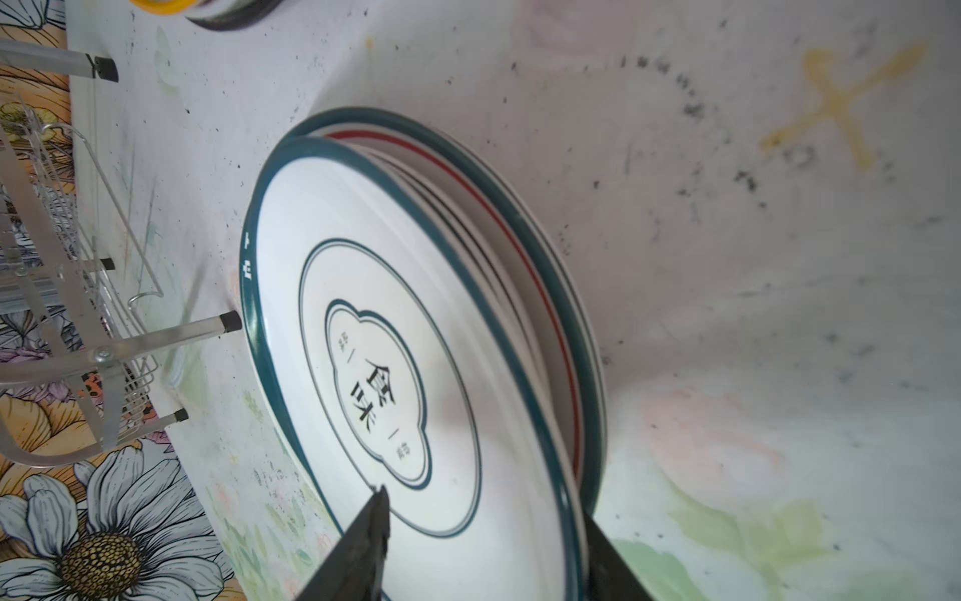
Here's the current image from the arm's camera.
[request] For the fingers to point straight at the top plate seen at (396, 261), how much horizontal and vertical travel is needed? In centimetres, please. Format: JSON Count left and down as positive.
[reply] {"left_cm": 2.1, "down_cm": -5.7}
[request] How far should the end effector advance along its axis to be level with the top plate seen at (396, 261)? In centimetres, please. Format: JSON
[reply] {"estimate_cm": 3.4}
